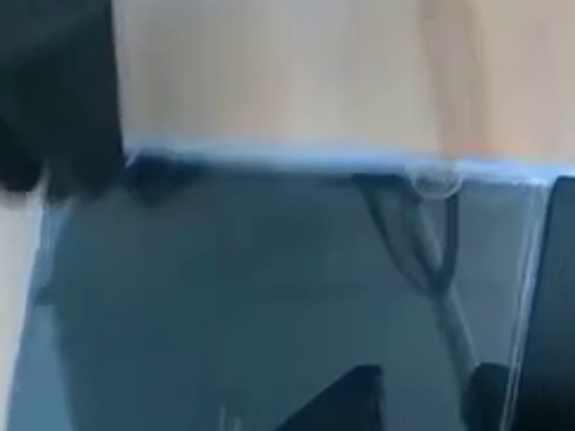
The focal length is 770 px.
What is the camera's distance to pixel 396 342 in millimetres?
134

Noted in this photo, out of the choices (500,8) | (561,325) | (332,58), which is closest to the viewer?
(561,325)

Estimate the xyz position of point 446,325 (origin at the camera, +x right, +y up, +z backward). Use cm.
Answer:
(2.7, -1.9, -12.8)

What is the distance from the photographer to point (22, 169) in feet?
0.571

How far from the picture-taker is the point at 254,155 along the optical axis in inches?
6.59

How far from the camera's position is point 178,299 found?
174 mm

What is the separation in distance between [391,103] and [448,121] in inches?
0.54

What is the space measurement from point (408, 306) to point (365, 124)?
0.128 ft

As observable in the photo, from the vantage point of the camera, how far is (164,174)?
18.3 centimetres

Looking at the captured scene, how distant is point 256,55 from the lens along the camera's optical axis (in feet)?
0.573

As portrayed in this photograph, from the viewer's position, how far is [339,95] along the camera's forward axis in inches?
6.20

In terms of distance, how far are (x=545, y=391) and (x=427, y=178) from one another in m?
0.043

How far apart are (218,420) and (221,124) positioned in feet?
0.214

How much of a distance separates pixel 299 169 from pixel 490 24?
0.047 metres

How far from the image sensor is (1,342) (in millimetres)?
228

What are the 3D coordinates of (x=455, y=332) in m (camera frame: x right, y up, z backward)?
(0.029, -0.020, -0.126)

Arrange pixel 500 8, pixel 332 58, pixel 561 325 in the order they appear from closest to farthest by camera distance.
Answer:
pixel 561 325 → pixel 500 8 → pixel 332 58

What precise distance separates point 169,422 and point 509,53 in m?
0.104

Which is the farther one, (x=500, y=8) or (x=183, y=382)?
(x=183, y=382)

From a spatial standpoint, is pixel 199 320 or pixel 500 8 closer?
pixel 500 8

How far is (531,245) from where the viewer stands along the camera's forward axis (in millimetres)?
120

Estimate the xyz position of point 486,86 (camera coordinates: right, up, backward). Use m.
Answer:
(0.036, 0.023, -0.135)
